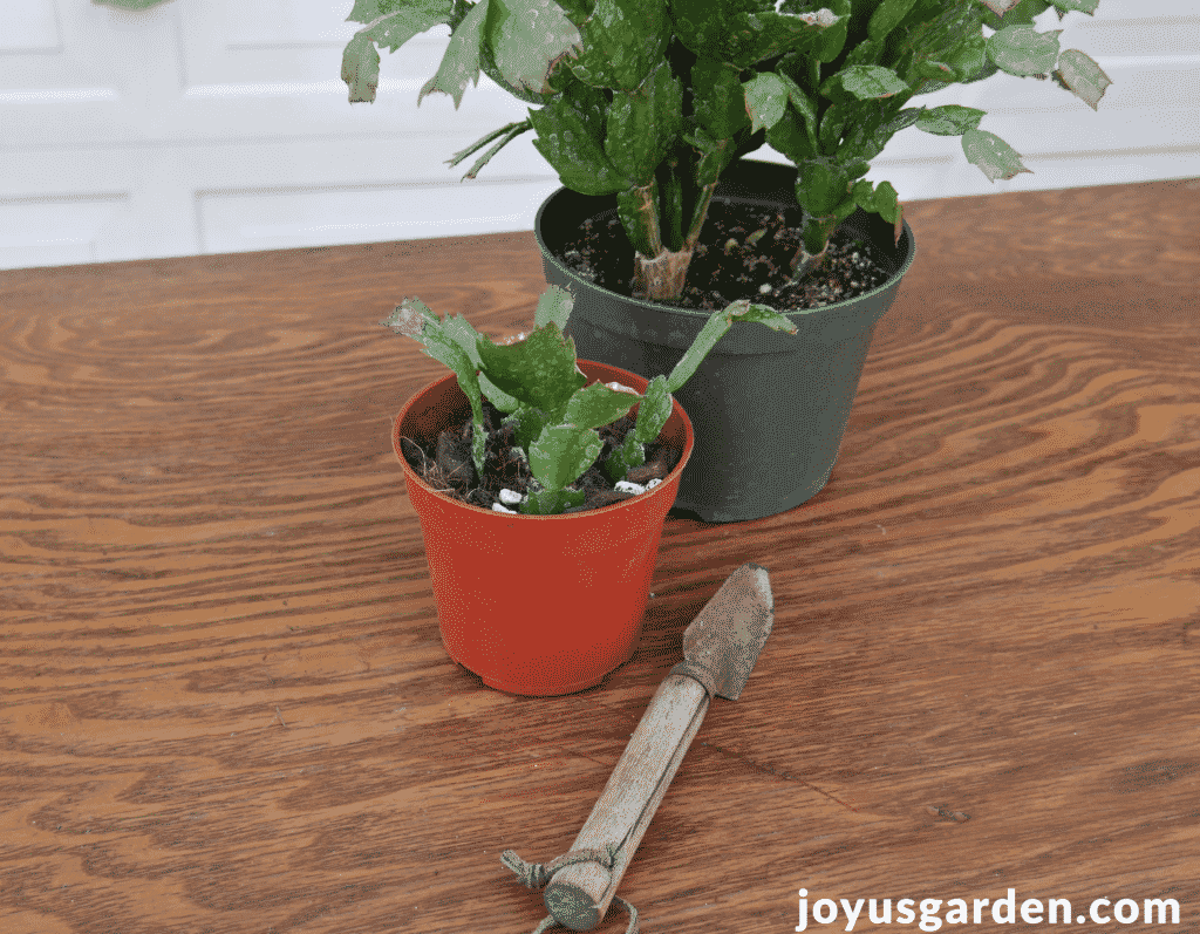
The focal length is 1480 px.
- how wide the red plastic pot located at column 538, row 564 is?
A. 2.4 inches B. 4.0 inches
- B. 4.0 inches
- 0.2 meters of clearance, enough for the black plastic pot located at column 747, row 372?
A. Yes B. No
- A. Yes
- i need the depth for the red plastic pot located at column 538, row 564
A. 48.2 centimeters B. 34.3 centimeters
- A. 48.2 centimeters
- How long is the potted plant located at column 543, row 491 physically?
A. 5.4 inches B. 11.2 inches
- A. 5.4 inches
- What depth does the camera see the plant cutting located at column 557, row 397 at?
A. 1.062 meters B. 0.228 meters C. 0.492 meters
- C. 0.492 meters
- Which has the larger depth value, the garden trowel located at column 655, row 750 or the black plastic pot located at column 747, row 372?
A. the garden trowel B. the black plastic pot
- B. the black plastic pot
